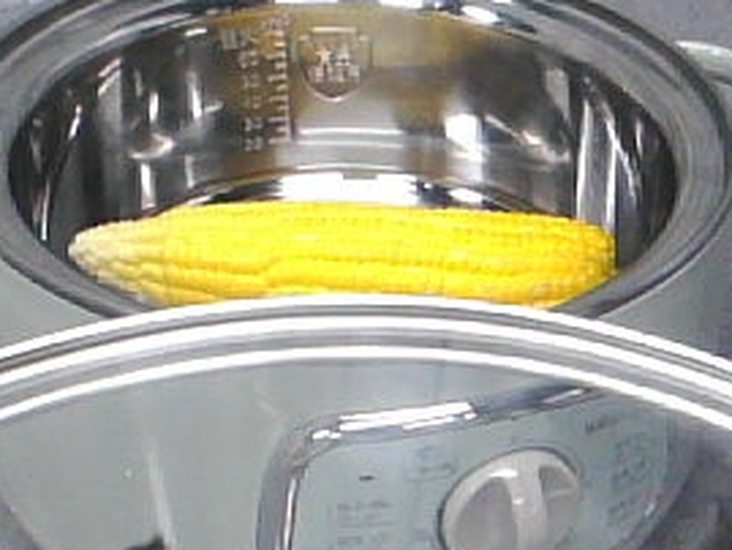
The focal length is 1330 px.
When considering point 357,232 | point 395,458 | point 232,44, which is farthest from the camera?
point 232,44

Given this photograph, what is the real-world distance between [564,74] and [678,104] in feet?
0.190

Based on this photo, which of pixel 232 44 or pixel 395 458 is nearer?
pixel 395 458

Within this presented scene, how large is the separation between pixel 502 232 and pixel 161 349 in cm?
25.3

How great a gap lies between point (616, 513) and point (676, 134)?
0.408 ft

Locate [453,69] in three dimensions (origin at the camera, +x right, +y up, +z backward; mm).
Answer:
(32, 76, -497)

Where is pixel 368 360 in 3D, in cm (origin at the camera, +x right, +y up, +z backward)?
(0.0, -1.2, -18.7)

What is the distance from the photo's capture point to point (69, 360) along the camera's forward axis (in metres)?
0.178

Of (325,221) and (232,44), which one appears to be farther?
(232,44)

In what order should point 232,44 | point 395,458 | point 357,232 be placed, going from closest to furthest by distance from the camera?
point 395,458 → point 357,232 → point 232,44

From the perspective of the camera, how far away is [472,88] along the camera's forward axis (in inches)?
19.57

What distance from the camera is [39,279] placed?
13.26 inches

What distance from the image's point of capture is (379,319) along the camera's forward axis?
0.187 meters

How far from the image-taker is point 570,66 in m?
0.464

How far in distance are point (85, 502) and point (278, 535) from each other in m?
0.059

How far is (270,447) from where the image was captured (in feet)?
1.036

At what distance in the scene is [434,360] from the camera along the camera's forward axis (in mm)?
187

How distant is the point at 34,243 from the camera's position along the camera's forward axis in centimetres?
35.5

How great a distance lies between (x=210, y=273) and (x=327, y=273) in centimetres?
3.7

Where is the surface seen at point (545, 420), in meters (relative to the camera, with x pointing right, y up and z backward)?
(0.043, -0.035, -0.318)

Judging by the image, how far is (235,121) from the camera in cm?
50.5

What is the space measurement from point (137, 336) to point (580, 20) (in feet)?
1.045
